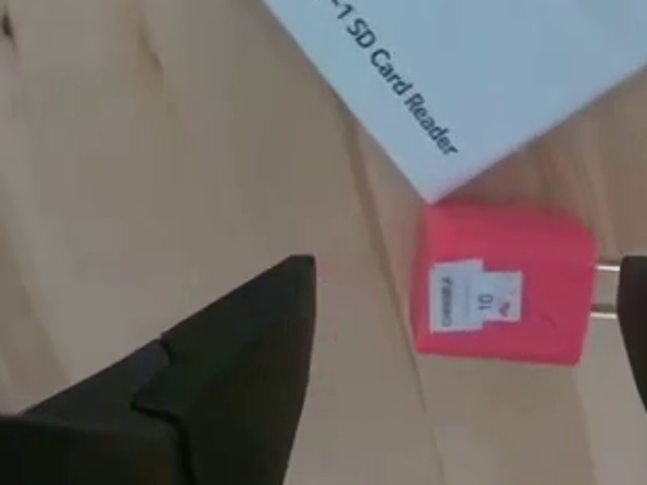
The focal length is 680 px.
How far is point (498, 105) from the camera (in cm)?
15.2
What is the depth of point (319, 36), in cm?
14.7
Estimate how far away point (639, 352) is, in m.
0.098
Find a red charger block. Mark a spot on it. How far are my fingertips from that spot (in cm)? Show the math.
Where the fingertips would meet: at (473, 279), depth ~ 10.9 cm
Red charger block: at (508, 257), depth ~ 15.0 cm
Ahead = object depth - fingertip depth = 15.0 - 10.9 = 4.1 cm
Right of the fingertips ~ 1.2 cm
Down from the fingertips ~ 0.2 cm
Total distance = sqrt(ahead**2 + right**2 + down**2) = sqrt(4.1**2 + 1.2**2 + 0.2**2) = 4.3 cm
